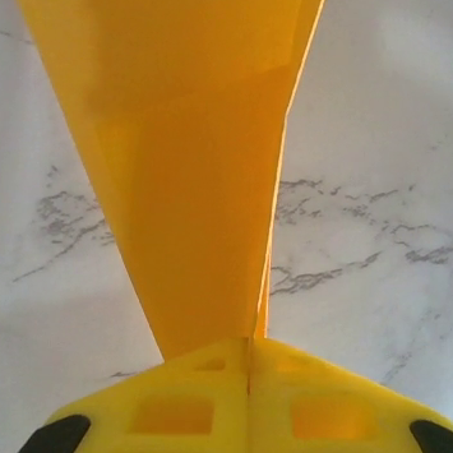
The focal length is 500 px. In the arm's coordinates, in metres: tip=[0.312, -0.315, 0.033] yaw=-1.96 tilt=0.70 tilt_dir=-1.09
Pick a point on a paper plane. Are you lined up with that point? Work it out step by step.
Paper plane: pixel (183, 98)
Spot straight below the gripper: (205, 340)
Error right in the image ≈ -0.008 m
Error up in the image ≈ 0.053 m
Image right, in the arm's axes = (cos(yaw), sin(yaw)) = (cos(-1.96), sin(-1.96)) = (-0.379, -0.925)
Image up, in the arm's axes = (-sin(yaw), cos(yaw)) = (0.925, -0.379)
Move = error right * image right + error up * image up = -0.008 * (-0.379, -0.925) + 0.053 * (0.925, -0.379) = (0.052, -0.013) m
New position = tip + move = (0.312, -0.315) + (0.052, -0.013) = (0.364, -0.328) m
Distance to move = sqrt(0.052^2 + (-0.013)^2) = 0.054 m
Lined up (within 0.02 m)? 0.054 >= 0.02, so no
